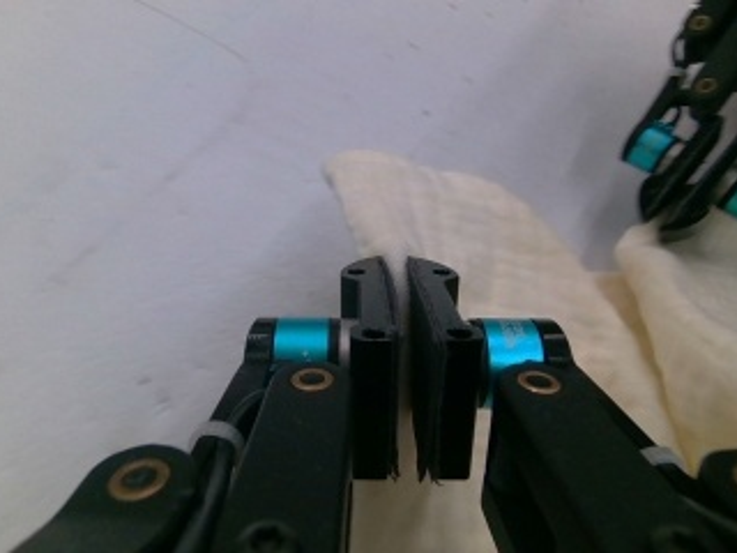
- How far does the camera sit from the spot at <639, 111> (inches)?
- 9.4 in.
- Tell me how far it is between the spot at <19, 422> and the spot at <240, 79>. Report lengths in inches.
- 6.1 in.
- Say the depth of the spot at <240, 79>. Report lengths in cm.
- 21.5 cm.
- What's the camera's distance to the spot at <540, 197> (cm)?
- 20.5 cm.
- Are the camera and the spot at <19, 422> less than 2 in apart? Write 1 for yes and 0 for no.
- 0
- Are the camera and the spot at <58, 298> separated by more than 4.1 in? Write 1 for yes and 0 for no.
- 1
